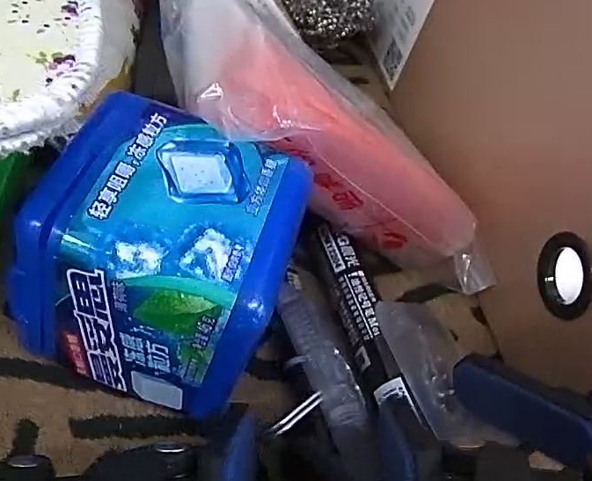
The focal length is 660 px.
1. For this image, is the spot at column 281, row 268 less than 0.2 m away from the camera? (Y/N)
Y.
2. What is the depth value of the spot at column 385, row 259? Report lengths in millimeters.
217 mm.
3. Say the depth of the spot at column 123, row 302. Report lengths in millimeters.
133 mm.
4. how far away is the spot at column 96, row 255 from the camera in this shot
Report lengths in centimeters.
12.7 cm.
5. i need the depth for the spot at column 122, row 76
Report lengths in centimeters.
20.5 cm.
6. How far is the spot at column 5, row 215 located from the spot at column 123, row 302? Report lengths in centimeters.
6.5 cm.
